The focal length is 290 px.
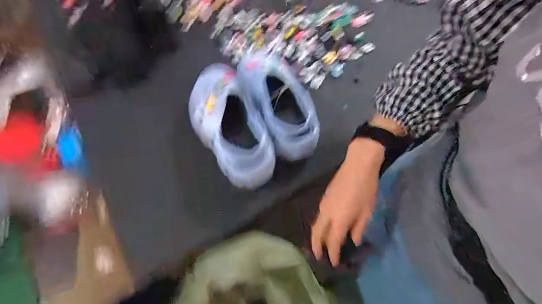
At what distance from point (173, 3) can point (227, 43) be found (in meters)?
0.20

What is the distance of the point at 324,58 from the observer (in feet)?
2.27

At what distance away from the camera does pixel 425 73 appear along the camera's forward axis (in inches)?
14.41

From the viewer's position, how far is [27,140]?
0.65 meters

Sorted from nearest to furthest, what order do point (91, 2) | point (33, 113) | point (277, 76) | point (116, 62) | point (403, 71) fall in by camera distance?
point (403, 71)
point (277, 76)
point (33, 113)
point (91, 2)
point (116, 62)

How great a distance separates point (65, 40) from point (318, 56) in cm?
74.3

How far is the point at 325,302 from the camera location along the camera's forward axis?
0.53 metres

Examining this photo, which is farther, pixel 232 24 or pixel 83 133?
pixel 232 24

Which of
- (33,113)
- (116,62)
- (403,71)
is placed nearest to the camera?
(403,71)

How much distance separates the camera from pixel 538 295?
0.763 feet

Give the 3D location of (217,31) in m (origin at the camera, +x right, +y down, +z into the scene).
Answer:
(-0.140, -0.316, 0.753)

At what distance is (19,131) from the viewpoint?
25.25 inches

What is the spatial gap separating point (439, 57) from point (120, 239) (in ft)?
2.07

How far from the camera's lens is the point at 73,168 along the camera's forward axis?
57.5cm

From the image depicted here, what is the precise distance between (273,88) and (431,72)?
10.41 inches

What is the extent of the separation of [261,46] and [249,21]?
0.11m

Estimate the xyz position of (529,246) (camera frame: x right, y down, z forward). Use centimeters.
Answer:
(22.0, 8.0, 24.5)

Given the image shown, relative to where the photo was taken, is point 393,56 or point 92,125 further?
point 393,56

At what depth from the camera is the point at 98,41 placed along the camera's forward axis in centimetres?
88.4

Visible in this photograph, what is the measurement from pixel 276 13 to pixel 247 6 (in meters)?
0.09

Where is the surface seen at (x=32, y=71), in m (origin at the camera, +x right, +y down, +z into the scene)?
(-0.593, -0.201, 0.718)

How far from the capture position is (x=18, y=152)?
24.88 inches
